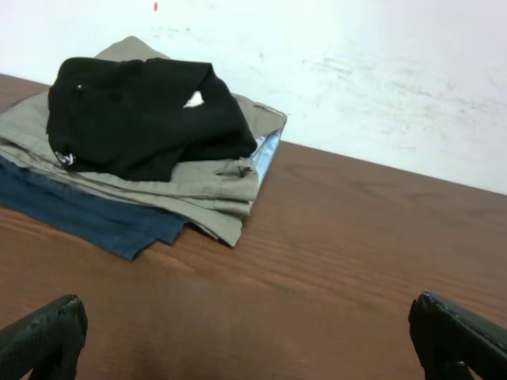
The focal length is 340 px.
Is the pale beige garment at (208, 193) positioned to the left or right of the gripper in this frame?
Going by the photo, left.
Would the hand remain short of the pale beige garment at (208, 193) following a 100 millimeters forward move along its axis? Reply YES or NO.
YES
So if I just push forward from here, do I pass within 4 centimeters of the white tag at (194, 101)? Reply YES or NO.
NO
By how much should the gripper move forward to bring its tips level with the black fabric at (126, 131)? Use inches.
10.0 inches along the approach axis.
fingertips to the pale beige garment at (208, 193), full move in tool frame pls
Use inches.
You'd move 1.6 inches left, 3.1 inches down and 9.0 inches forward.
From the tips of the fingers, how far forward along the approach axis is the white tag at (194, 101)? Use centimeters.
Around 34.8 centimeters to go.
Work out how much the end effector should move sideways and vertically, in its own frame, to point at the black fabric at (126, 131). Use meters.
To line the gripper up with the black fabric at (126, 131) in its own frame, it should move 0.120 meters left and 0.023 meters down.
